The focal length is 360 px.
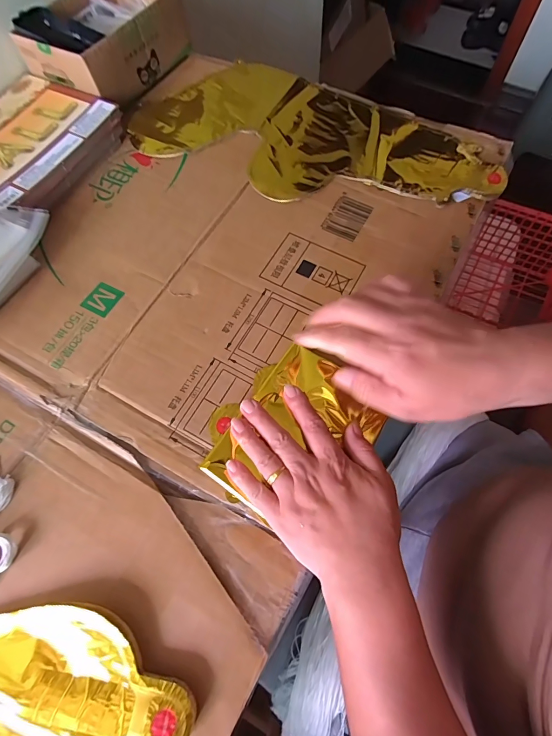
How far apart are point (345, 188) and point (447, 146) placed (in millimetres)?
140

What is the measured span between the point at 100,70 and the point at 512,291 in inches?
33.61

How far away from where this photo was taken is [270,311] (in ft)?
1.182

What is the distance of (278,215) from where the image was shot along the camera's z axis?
1.330ft

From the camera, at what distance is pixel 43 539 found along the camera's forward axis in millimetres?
282

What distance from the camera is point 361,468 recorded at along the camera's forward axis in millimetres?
280

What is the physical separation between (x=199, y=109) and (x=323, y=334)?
0.407 meters

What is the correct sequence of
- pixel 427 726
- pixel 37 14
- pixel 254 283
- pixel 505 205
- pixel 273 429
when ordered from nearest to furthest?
pixel 427 726 < pixel 273 429 < pixel 254 283 < pixel 37 14 < pixel 505 205

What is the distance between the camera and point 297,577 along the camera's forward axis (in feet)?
0.887

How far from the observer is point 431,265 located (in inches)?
14.97

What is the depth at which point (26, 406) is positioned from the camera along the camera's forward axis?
1.083 feet

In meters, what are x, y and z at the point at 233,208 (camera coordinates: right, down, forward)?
(-0.047, -0.176, 0.413)

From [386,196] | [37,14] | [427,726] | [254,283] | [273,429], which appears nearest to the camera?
[427,726]

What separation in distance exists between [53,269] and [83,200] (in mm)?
103

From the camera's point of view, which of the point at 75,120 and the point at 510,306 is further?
the point at 510,306

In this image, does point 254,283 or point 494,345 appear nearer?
point 494,345

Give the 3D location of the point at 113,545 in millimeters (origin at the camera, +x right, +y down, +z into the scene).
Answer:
(-126, 139, 277)

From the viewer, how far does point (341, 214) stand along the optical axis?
1.342 ft

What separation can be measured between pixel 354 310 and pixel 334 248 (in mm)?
164

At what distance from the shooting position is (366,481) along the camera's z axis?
268 millimetres

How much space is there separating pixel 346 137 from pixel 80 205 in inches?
12.90

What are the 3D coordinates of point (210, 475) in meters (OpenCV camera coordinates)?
(-0.054, 0.089, 0.296)
